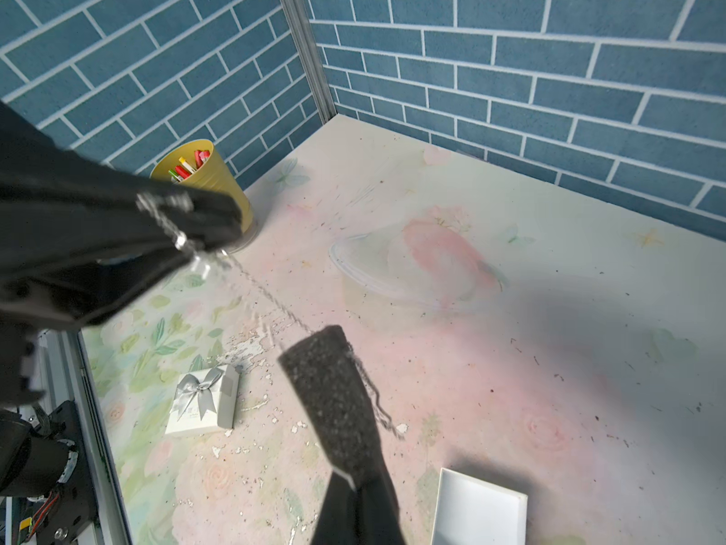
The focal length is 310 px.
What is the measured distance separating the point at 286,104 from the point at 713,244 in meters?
0.78

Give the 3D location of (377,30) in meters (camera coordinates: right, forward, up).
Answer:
(0.024, 0.562, 0.403)

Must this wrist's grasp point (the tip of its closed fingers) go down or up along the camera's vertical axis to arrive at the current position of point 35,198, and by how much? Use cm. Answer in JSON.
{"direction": "up", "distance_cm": 7.0}

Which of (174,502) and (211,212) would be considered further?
(174,502)

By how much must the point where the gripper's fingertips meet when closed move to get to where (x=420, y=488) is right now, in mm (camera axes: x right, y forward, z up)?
(62, 213, -150)

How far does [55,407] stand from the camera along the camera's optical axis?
46.9 centimetres

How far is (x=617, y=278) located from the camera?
38.8cm

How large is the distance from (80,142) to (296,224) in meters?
0.39

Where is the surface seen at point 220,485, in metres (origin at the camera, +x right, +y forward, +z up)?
(-0.170, 0.351, -0.237)

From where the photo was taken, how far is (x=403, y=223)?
51.9 centimetres

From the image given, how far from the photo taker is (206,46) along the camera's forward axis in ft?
1.90

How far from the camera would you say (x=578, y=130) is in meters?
0.45

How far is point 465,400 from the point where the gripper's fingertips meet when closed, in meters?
0.29

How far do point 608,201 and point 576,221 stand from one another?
80mm

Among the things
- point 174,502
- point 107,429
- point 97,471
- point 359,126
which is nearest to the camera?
point 174,502

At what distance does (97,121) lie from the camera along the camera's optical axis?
0.51m

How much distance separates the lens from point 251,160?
73.2 cm

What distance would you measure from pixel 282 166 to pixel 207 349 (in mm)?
418

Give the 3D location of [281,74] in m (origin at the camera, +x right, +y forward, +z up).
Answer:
(-0.186, 0.700, 0.418)

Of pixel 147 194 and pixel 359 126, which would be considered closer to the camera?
pixel 147 194

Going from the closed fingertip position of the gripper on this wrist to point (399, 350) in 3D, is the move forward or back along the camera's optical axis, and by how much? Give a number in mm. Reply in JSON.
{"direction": "forward", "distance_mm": 302}

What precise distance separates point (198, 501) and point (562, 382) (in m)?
0.43

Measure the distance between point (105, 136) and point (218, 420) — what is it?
0.51m

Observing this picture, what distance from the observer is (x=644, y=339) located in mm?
343

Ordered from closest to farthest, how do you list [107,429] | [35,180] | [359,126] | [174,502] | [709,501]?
[35,180], [709,501], [174,502], [107,429], [359,126]

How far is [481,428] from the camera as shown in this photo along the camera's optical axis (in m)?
0.33

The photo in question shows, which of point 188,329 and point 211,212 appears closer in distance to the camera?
point 211,212
